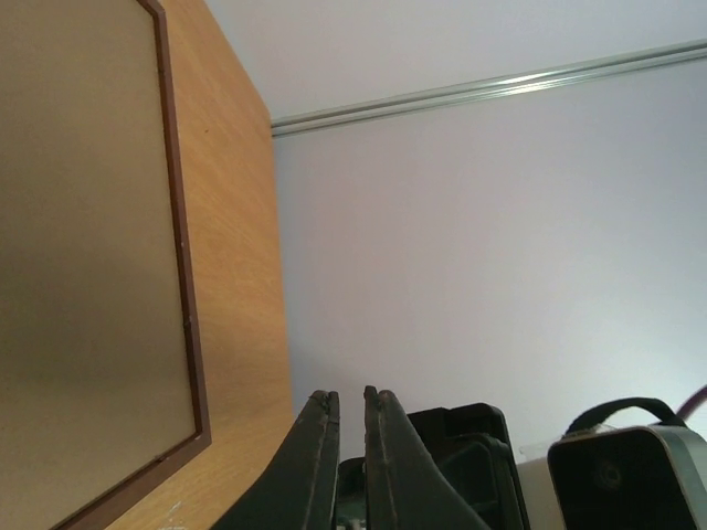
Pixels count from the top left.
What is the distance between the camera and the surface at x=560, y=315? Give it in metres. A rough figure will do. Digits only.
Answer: 0.74
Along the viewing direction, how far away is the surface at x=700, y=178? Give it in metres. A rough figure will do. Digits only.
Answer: 0.75
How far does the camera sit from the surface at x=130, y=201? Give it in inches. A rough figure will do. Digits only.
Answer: 14
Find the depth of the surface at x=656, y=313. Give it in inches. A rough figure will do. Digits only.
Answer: 28
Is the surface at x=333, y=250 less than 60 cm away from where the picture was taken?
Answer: No
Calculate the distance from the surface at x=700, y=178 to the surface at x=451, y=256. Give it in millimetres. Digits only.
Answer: 451
